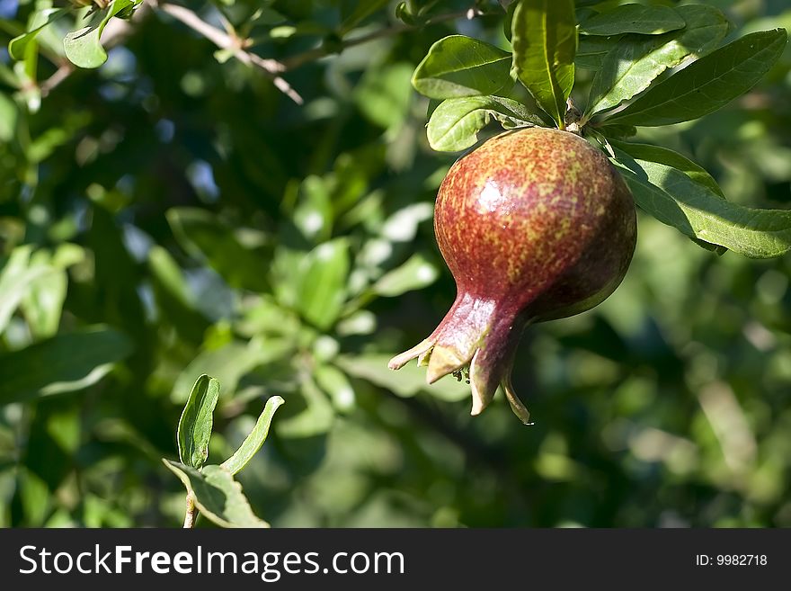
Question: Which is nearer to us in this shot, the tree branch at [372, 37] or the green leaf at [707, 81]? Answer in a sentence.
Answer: I'd say the green leaf.

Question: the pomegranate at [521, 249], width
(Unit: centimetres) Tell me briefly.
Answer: Looks like 5 centimetres.

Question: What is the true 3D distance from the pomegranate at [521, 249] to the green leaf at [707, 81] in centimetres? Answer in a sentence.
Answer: I get 7 centimetres.

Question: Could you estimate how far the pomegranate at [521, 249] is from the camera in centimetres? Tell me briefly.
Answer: Somewhere near 33 centimetres.

